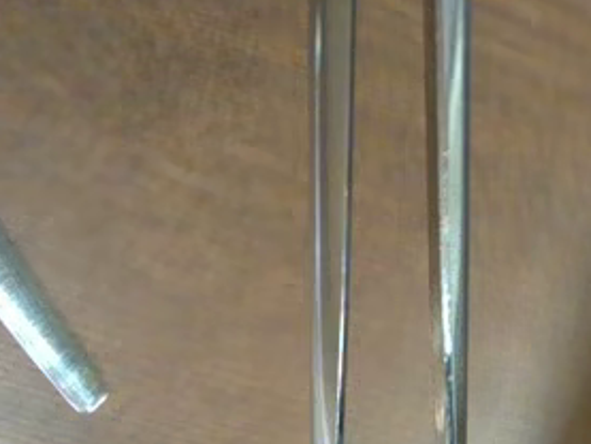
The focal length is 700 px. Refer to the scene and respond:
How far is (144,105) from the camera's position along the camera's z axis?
0.187 meters

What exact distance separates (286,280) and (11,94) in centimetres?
8.4

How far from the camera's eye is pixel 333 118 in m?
0.182

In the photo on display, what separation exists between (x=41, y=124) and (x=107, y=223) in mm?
30

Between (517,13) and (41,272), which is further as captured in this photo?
(41,272)

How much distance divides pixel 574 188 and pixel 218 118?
96mm

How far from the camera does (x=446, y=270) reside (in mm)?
184

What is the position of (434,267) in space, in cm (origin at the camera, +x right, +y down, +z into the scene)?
(3.8, 1.2, 18.4)

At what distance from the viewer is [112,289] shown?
0.194 meters

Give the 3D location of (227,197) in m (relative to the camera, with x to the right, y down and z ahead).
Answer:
(-0.017, -0.006, 0.188)

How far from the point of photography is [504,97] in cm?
17.7

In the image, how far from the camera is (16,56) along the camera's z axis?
0.188 m

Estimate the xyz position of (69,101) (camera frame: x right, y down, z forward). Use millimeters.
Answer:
(-57, -30, 188)

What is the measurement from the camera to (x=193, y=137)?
0.186m

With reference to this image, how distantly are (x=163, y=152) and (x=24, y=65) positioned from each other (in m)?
0.040

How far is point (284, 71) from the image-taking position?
182mm

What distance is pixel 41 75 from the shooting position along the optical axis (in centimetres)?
18.8

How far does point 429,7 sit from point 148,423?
0.445 feet

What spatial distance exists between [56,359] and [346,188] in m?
0.092
